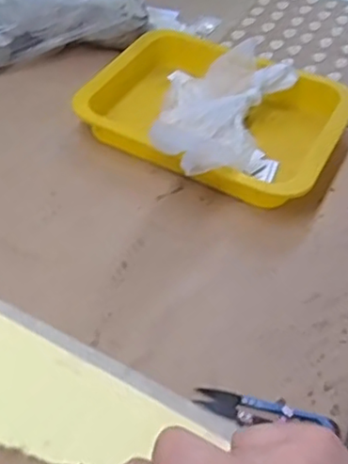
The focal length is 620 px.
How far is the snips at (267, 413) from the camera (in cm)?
44.5
